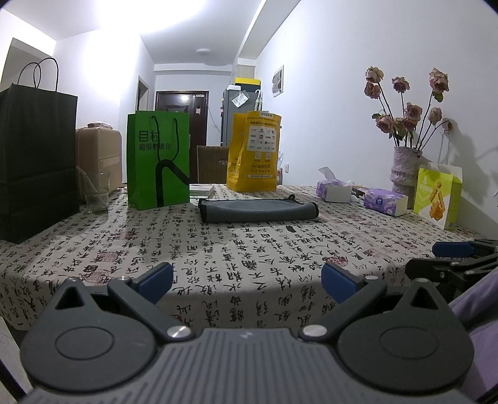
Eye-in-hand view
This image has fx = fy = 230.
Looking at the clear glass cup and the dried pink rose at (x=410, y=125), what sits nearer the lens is the clear glass cup.
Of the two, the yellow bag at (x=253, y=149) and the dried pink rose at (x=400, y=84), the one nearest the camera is the dried pink rose.
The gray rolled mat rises thirty-six millimetres from the work surface.
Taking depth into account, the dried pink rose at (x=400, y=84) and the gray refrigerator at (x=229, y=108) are two thousand nine hundred ninety-one millimetres apart.
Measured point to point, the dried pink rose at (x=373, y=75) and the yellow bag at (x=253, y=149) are five hundred sixty-nine millimetres apart.
